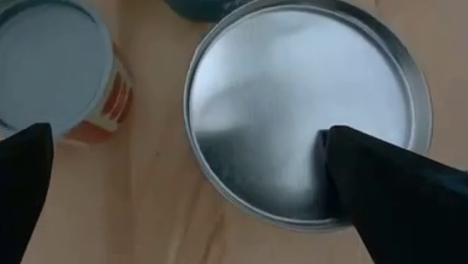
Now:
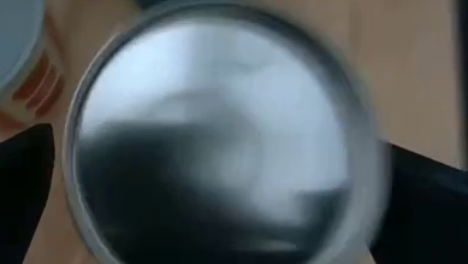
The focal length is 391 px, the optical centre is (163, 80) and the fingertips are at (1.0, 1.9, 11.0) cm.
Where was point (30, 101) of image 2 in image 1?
[112, 113]
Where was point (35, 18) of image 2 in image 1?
[106, 46]
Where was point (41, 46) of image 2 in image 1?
[115, 67]
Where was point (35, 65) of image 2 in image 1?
[113, 83]
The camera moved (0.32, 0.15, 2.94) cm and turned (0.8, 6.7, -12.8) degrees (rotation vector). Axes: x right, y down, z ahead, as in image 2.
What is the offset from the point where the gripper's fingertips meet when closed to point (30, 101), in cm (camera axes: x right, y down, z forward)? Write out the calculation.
Match in image 1: (112, 113)
Lens distortion: small
Without the rotation = (112, 113) rotated by (-0.8, -6.7, 12.8) degrees = (58, 102)
Disparity in x = 58 - 30 = 28 px
Pixels from centre = 58 - 163 = -105 px
Depth = (focal length · move right - pixels from centre · move ahead) / disparity = (391 · 0.32 - (-105) · 2.94) / 28 = (125.12 - (-308.7)) / 28 = 433.82 / 28 = 15.5 cm
Right of the camera = (x - centre x) · depth / focal length = (30 - 163) · 15.5 / 391 = -5.3 cm
Down from the camera = (y - centre y) · depth / focal length = (101 - 80) · 15.5 / 391 = 0.8 cm
Offset = (right, down, depth) - fingertips = (-5.3, 0.8, 15.5) - (1.0, 1.9, 11.0) = (-6.3, -1.1, 4.5) cm
Is that point where the fingertips would close? no
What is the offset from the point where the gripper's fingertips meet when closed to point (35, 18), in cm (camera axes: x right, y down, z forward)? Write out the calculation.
Match in image 1: (106, 46)
Lens distortion: small
Without the rotation = (106, 46) rotated by (-0.8, -6.7, 12.8) degrees = (67, 34)
Disparity in x = 67 - 35 = 32 px
Pixels from centre = 67 - 163 = -96 px
Depth = (focal length · move right - pixels from centre · move ahead) / disparity = (391 · 0.32 - (-96) · 2.94) / 32 = (125.12 - (-282.24)) / 32 = 407.36 / 32 = 12.7 cm
Right of the camera = (x - centre x) · depth / focal length = (35 - 163) · 12.7 / 391 = -4.2 cm
Down from the camera = (y - centre y) · depth / focal length = (18 - 80) · 12.7 / 391 = -2.0 cm
Offset = (right, down, depth) - fingertips = (-4.2, -2.0, 12.7) - (1.0, 1.9, 11.0) = (-5.2, -3.9, 1.7) cm
Is that point where the fingertips would close? no
